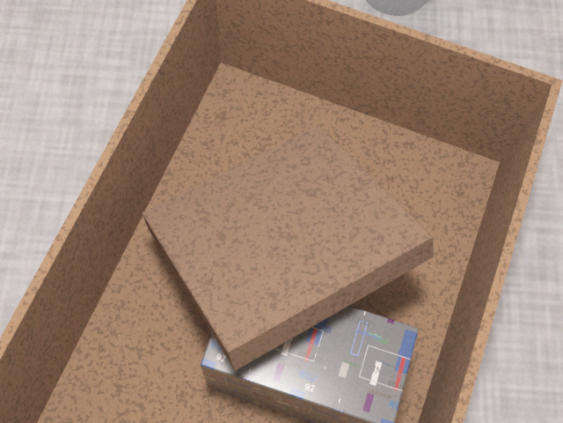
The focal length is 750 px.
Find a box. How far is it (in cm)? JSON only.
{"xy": [285, 242], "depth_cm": 47.0}
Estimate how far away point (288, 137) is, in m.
0.617
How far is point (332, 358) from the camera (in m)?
0.468
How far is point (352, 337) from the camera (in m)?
0.473
